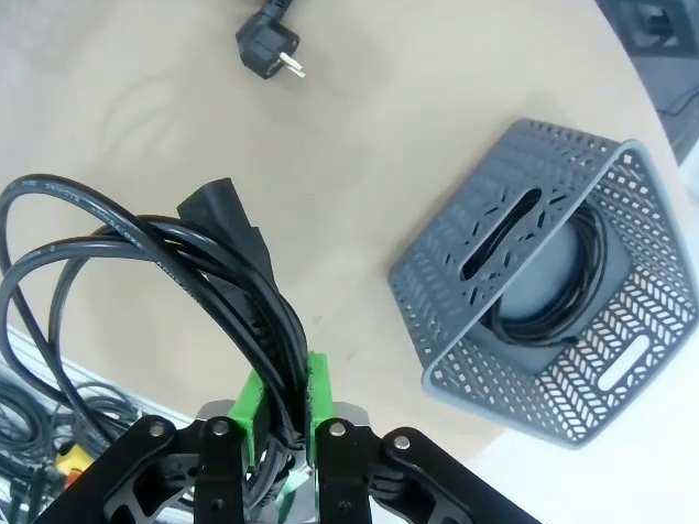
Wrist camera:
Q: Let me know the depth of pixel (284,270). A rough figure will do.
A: 34 cm
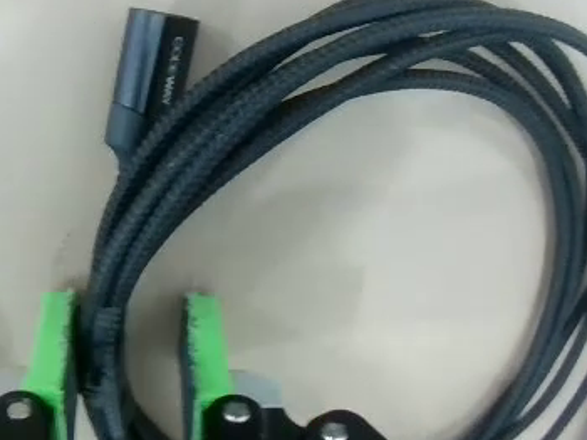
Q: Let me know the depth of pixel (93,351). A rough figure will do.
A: 13 cm
